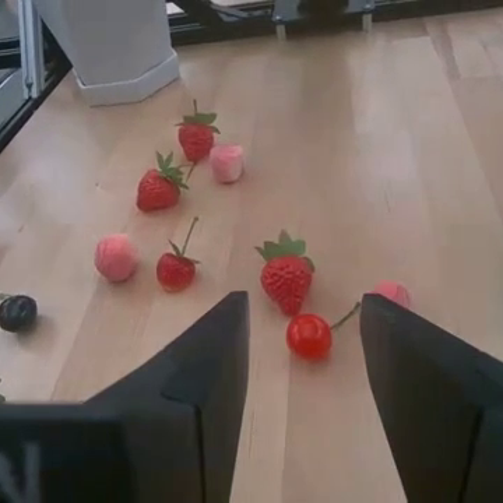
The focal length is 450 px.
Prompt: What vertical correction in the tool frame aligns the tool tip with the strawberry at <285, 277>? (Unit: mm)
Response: 55 millimetres down

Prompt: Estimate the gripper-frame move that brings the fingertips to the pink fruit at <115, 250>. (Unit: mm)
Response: 113 millimetres to the left / 54 millimetres down / 197 millimetres forward

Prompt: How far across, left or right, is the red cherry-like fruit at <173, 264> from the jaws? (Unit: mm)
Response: 70 millimetres to the left

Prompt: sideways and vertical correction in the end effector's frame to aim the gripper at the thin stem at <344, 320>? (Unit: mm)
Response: 39 millimetres to the right / 80 millimetres down

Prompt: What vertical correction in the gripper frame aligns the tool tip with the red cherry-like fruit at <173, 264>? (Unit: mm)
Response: 61 millimetres down

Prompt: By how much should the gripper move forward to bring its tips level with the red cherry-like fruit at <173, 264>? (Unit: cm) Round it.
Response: Around 19 centimetres

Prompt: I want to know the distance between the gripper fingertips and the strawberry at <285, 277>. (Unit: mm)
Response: Around 164 millimetres

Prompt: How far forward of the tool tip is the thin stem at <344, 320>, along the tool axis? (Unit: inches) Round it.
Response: Around 6 inches

